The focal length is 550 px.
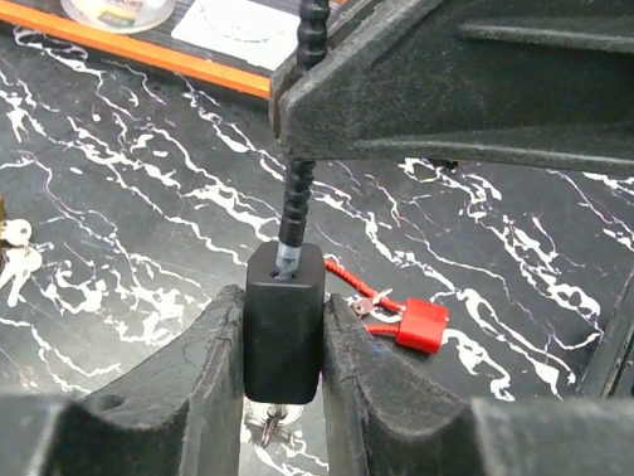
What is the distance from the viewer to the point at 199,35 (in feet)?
1.688

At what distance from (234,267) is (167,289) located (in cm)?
5.2

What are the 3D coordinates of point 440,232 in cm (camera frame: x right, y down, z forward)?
(10.5, -0.5, 47.0)

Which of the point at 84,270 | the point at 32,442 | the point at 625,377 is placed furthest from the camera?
the point at 625,377

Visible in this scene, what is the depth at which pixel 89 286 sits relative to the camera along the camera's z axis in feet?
1.258

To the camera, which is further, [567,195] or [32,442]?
[567,195]

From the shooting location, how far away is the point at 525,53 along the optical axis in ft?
0.325

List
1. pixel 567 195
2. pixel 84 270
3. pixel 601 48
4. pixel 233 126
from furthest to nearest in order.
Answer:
pixel 567 195 → pixel 233 126 → pixel 84 270 → pixel 601 48

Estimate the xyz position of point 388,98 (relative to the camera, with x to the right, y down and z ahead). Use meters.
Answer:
(0.013, -0.025, 0.098)

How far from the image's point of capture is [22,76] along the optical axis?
474mm

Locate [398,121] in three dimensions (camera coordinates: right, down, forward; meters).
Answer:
(0.015, -0.022, 0.102)

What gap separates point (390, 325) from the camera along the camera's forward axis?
40.4cm

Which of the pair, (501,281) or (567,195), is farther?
(567,195)

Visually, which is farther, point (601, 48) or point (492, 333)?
point (492, 333)

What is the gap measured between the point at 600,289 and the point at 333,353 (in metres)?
0.438

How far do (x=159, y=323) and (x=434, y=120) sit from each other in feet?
1.045

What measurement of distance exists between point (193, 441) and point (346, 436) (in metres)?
0.028

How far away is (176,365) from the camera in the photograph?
3.57 inches

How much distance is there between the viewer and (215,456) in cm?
8.8

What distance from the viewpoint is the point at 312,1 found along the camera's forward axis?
9.1 cm

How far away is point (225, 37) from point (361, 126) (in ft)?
1.522

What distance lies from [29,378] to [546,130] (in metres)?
0.348

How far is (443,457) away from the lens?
0.146 feet
